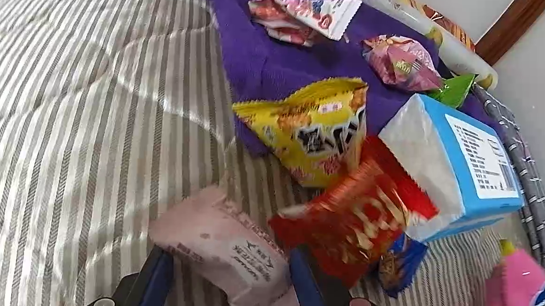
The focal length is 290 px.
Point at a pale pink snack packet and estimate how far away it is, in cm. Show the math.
Pixel: (232, 255)
Opposite edges: (217, 287), (267, 234)
Size in the image = sqrt((267 - 217)**2 + (287 - 234)**2) = 73 px
True size ~ 3.1 cm
Depth = focal length * true size / size in the image = 290 * 3.1 / 73 = 12.3 cm
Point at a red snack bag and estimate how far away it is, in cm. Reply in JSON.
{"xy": [354, 222], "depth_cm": 12.3}
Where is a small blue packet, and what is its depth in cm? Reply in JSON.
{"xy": [401, 264], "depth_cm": 14.1}
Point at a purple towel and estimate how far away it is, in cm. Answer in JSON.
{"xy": [265, 48], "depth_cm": 15.7}
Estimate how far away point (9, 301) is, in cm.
9.0
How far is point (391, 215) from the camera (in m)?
0.119
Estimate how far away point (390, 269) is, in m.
0.138
